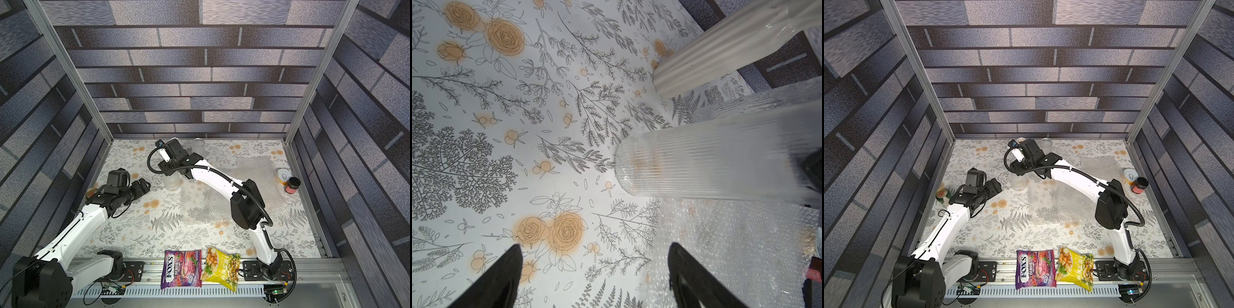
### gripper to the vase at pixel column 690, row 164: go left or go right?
Right

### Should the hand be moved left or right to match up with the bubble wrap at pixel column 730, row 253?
Right

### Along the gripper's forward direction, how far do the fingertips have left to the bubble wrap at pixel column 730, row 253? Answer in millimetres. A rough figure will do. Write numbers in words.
One hundred sixty-eight millimetres

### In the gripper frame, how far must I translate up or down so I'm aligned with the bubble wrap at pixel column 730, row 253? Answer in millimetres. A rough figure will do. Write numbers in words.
Down by two hundred forty-six millimetres

